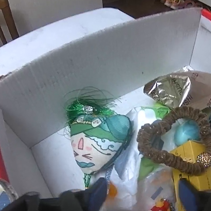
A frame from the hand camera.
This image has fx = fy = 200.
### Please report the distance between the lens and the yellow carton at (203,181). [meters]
0.155 meters.

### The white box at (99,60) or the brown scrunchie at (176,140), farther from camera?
The white box.

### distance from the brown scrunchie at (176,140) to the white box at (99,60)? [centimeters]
12.0 centimeters.

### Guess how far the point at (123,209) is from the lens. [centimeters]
15.7 centimeters.

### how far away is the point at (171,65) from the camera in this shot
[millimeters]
284 millimeters.

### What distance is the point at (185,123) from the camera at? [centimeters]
18.8 centimeters.

